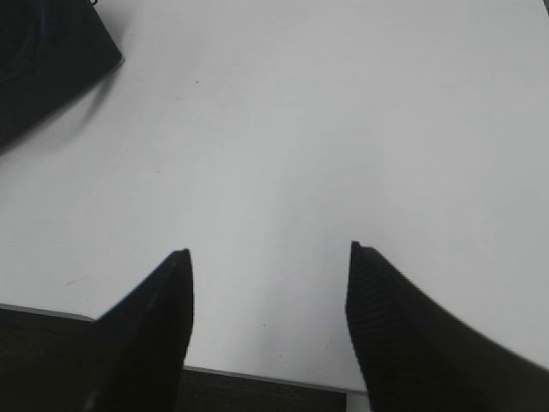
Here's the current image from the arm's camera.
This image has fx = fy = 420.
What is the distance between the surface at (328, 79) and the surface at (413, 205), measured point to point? 18.0 cm
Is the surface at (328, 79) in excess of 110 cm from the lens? no
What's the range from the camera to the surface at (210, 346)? 31.1 cm
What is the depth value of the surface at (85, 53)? 43.3 cm
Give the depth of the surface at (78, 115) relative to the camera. 43.9 cm
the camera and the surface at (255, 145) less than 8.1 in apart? no
